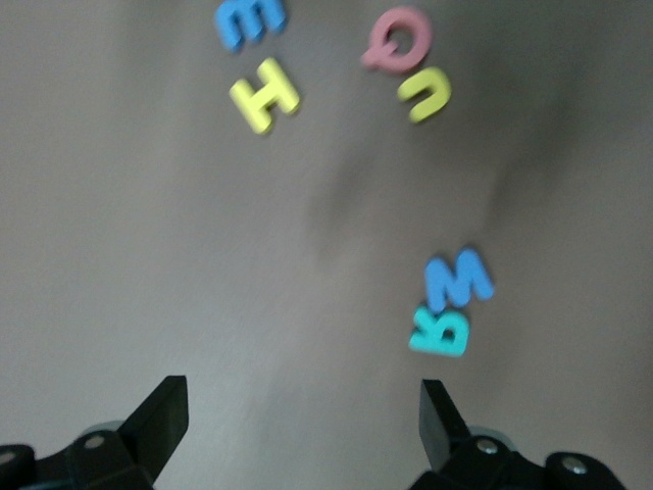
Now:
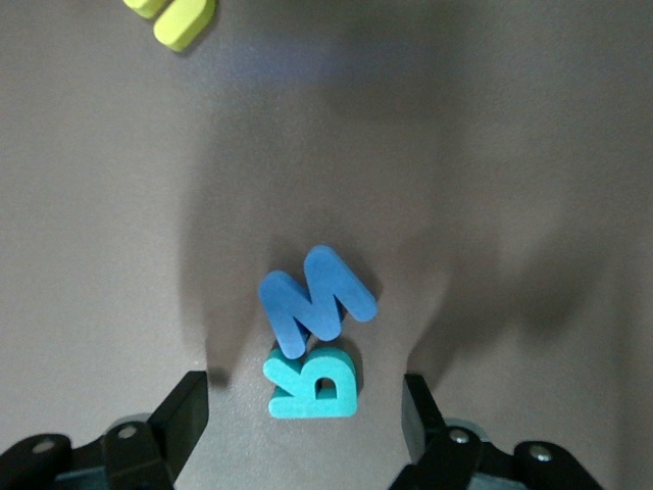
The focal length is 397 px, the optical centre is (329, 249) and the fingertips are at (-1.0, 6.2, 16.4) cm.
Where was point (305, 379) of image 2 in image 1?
[437, 327]
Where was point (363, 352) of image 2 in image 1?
[474, 319]
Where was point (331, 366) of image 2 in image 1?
[454, 323]
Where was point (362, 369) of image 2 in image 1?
[471, 329]
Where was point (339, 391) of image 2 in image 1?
[456, 339]
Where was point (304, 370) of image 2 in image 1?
[439, 321]
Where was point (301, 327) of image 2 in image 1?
[445, 294]
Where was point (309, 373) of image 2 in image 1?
[441, 324]
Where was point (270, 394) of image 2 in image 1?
[409, 335]
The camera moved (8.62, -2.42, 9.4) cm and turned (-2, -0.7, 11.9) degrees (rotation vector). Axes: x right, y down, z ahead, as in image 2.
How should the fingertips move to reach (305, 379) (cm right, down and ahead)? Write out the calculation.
Same point in image 1: (437, 327)
Lens distortion: small
With the camera's turn undone = (437, 327) rotated by (2, 0.7, -11.9) degrees = (454, 289)
Disparity in x = 454 - 305 = 149 px
Pixels from centre = 454 - 329 = 125 px
Depth = (focal length · move right - pixels from centre · move ahead) / disparity = (397 · 8.62 - 125 · 9.4) / 149 = (3422.14 - 1175) / 149 = 2247.14 / 149 = 15.1 cm
Right of the camera = (x - centre x) · depth / focal length = (305 - 329) · 15.1 / 397 = -0.9 cm
Down from the camera = (y - centre y) · depth / focal length = (379 - 249) · 15.1 / 397 = 4.9 cm
From the fingertips = (right, down, depth) - fingertips = (-0.9, 4.9, 15.1) - (-1.0, 6.2, 16.4) = (0.1, -1.3, -1.3) cm
Would the fingertips close on that exact spot? maybe
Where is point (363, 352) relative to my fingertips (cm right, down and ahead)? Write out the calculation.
Same point in image 1: (474, 319)
Lens distortion: small
With the camera's turn undone = (474, 319) rotated by (2, 0.7, -11.9) degrees = (489, 273)
Disparity in x = 489 - 363 = 126 px
Pixels from centre = 489 - 329 = 160 px
Depth = (focal length · move right - pixels from centre · move ahead) / disparity = (397 · 8.62 - 160 · 9.4) / 126 = (3422.14 - 1504) / 126 = 1918.14 / 126 = 15.2 cm
Right of the camera = (x - centre x) · depth / focal length = (363 - 329) · 15.2 / 397 = 1.3 cm
Down from the camera = (y - centre y) · depth / focal length = (352 - 249) · 15.2 / 397 = 3.9 cm
From the fingertips = (right, down, depth) - fingertips = (1.3, 3.9, 15.2) - (-1.0, 6.2, 16.4) = (2.3, -2.3, -1.2) cm
Would the fingertips close on that exact spot? no
